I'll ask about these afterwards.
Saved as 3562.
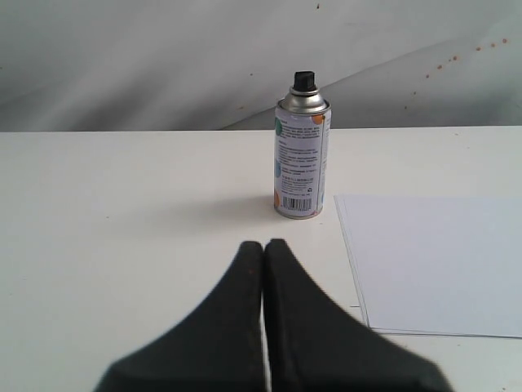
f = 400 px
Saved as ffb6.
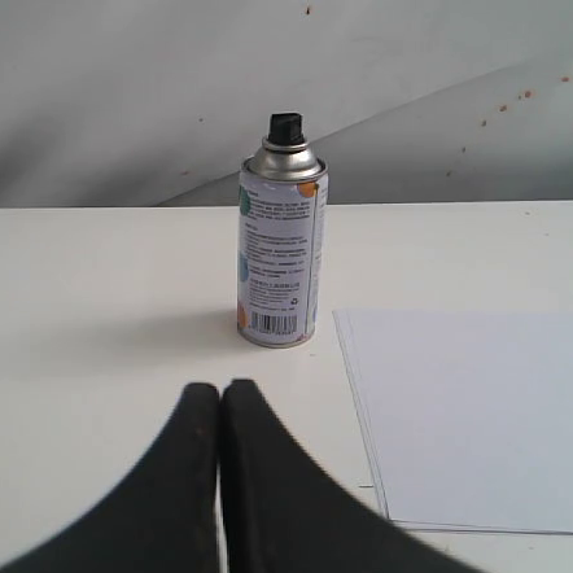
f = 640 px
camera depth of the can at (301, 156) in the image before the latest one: 44 centimeters
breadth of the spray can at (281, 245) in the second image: 6 centimeters
